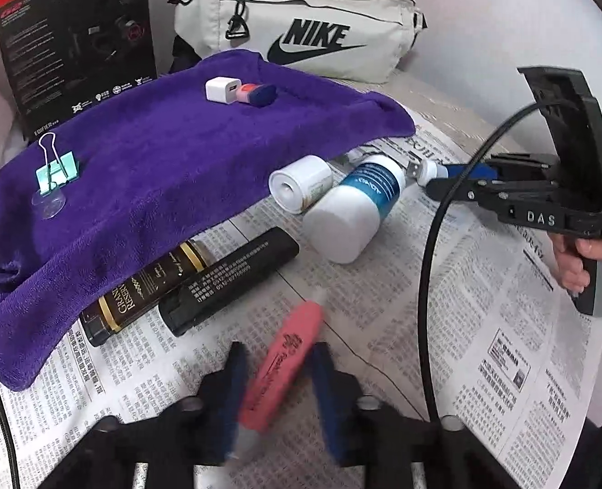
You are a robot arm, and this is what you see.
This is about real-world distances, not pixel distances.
measured distance the point at (162, 414) to the point at (298, 90) ... 31cm
the point at (81, 333) z distance from camera ... 11cm
nearer of the point at (90, 172) and the point at (304, 44) ... the point at (90, 172)
more remote of the point at (183, 211) and the point at (162, 414) ... the point at (183, 211)
